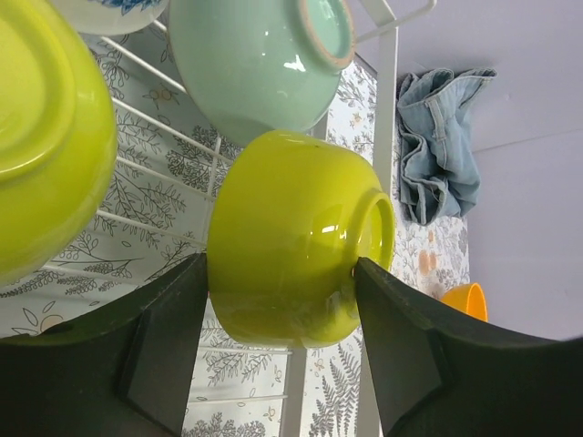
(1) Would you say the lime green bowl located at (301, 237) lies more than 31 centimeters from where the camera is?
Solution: Nope.
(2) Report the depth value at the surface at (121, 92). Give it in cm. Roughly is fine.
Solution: 21 centimeters.
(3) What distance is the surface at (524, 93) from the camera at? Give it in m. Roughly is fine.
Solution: 0.57 meters.
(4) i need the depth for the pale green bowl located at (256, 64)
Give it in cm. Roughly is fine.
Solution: 18 centimeters.
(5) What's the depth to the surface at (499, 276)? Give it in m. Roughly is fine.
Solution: 0.71 meters.
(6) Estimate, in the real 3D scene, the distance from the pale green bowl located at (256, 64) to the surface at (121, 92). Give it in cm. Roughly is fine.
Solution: 9 centimeters.
